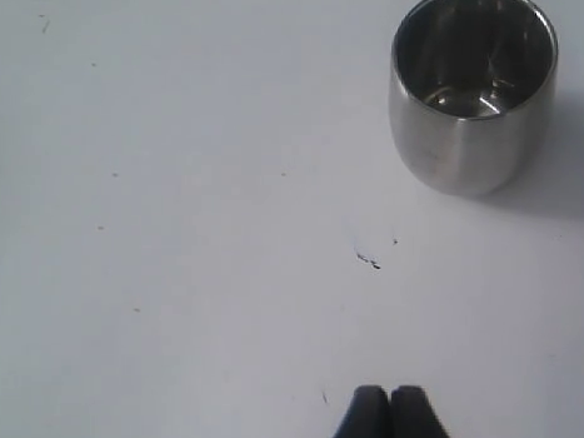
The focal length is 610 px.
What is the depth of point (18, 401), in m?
0.30
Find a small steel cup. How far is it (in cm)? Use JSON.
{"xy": [474, 56], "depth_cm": 29.8}
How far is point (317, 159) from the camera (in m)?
0.34
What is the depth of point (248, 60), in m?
0.37
